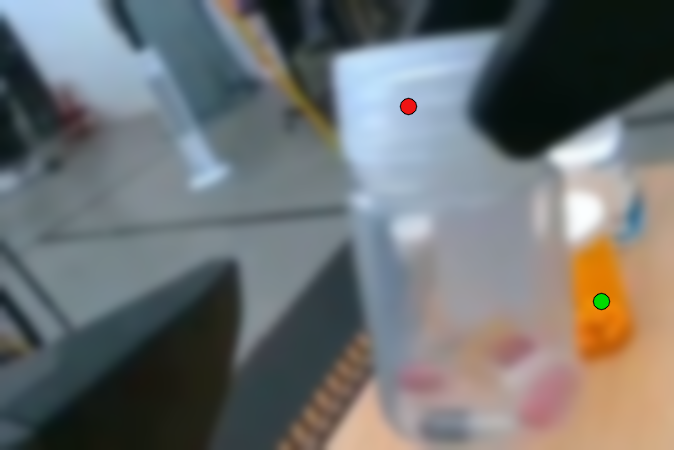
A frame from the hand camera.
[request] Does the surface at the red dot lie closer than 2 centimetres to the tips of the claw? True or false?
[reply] false
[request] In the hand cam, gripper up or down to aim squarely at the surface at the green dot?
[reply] down
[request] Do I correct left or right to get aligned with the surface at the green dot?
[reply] right
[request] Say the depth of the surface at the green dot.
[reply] 30.4 centimetres
